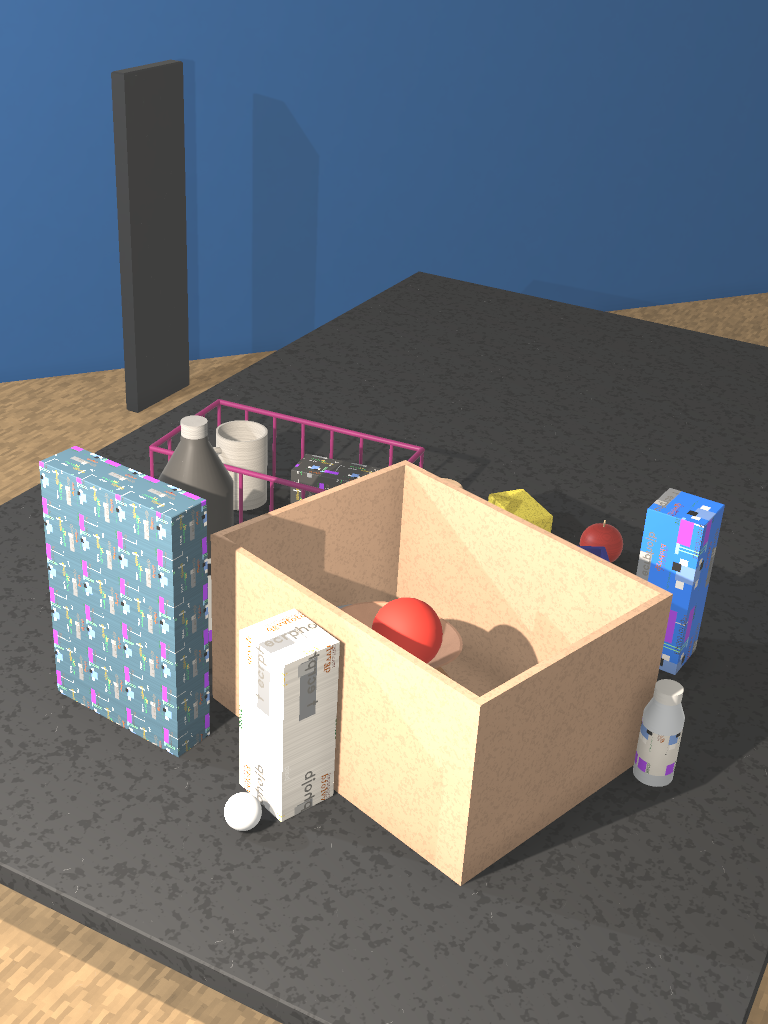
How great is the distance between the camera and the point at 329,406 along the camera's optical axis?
2276mm

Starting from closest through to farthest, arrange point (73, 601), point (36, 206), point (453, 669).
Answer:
point (73, 601) → point (453, 669) → point (36, 206)

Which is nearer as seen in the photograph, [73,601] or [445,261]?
[73,601]

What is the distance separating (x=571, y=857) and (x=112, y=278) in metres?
3.057

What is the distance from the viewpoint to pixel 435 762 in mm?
1244

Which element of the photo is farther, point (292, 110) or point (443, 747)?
point (292, 110)

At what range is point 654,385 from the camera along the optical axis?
8.007ft

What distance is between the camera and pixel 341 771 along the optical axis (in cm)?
136.8

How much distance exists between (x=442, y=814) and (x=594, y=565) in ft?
1.084

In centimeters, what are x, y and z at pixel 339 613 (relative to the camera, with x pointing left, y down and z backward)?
(4.4, 10.1, -129.1)

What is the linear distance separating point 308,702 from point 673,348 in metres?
1.572

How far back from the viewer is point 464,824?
4.067ft

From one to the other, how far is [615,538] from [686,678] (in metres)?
0.272

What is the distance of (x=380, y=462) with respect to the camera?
2.092m

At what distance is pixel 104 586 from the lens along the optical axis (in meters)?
1.385

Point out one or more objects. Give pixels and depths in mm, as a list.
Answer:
- ball (242, 811): 1305 mm

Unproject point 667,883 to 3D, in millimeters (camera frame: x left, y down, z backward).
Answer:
(-283, 371, -1292)

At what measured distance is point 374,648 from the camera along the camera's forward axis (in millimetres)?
1260
